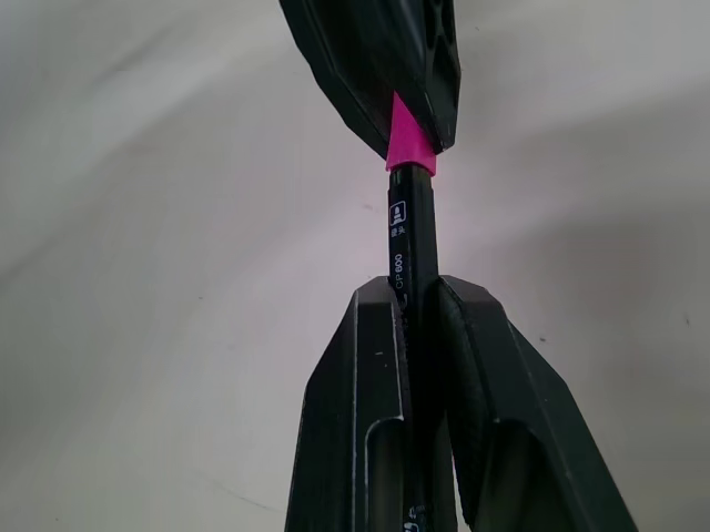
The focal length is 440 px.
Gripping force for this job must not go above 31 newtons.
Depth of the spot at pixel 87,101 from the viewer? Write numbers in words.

Nine inches

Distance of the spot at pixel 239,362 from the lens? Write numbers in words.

Seven inches

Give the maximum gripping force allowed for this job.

31 newtons

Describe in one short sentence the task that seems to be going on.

Two grippers are putting a pink cap on a black marker or taking it off.

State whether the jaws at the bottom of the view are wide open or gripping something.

Gripping something

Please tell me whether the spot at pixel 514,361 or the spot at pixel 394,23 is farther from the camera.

The spot at pixel 394,23

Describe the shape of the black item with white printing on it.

Long, thin cylinder

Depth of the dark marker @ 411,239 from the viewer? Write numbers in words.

Four inches

